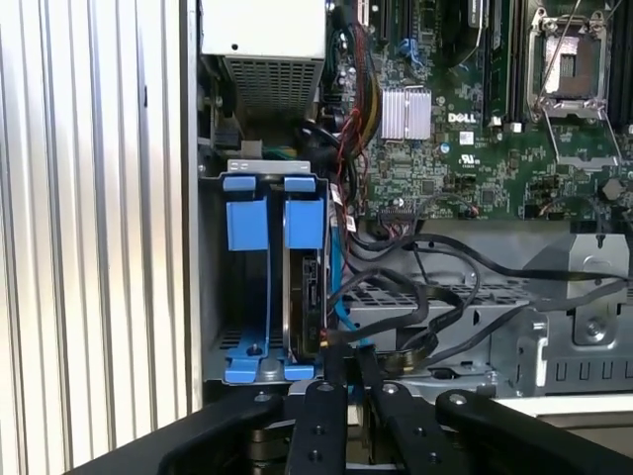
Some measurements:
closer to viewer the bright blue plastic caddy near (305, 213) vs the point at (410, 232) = The bright blue plastic caddy near (305, 213).
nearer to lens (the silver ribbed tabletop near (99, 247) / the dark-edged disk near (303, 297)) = The dark-edged disk.
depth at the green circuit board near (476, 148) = 0.362 metres.
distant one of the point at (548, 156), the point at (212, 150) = The point at (548, 156).
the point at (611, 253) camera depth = 0.292 metres.
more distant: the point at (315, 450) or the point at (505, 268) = The point at (505, 268).
